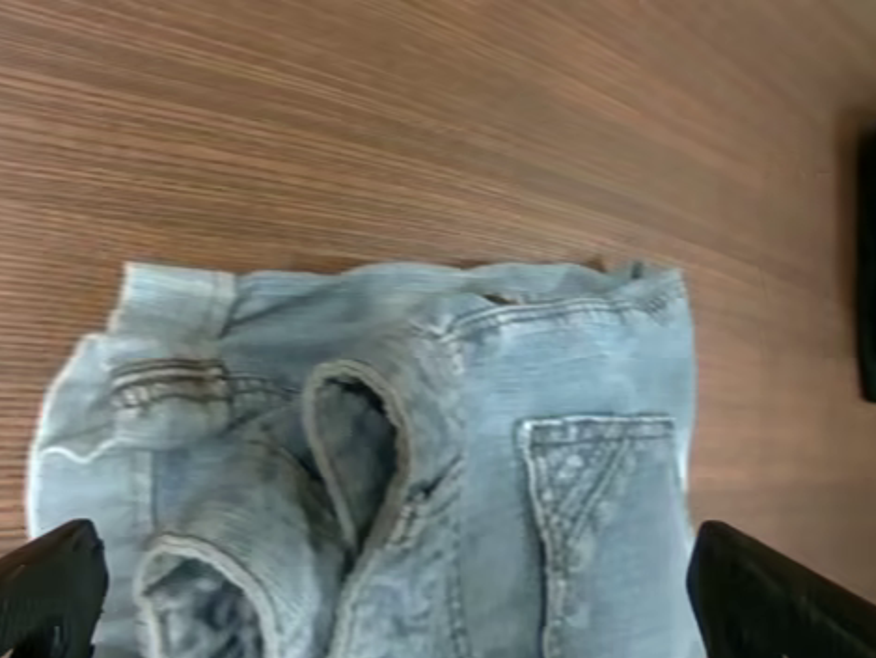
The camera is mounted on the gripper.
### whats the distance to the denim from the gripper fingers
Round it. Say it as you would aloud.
six centimetres

